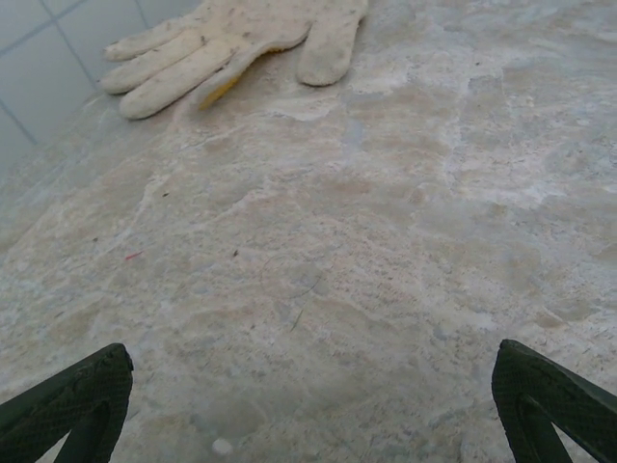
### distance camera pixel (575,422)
Roughly 0.067 m from the viewpoint.

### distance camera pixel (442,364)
Roughly 0.124 m from the viewpoint.

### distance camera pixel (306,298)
Roughly 0.143 m from the viewpoint.

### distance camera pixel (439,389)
Roughly 0.119 m from the viewpoint.

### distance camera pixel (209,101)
Roughly 0.208 m from the viewpoint.

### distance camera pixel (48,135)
Roughly 0.224 m from the viewpoint.

